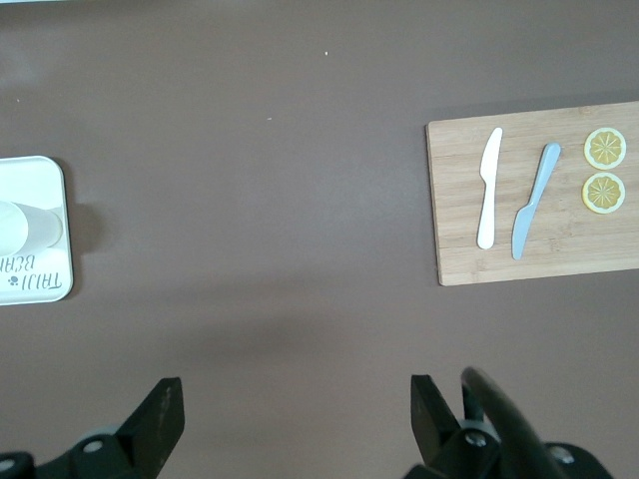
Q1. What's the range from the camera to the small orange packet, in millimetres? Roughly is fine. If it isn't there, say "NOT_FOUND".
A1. NOT_FOUND

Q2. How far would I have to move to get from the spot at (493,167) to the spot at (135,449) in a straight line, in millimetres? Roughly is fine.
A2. ~551 millimetres.

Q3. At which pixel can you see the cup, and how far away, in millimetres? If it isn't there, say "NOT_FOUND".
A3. (25,230), 545 millimetres

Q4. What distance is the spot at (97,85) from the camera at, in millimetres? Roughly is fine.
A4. ~576 millimetres.

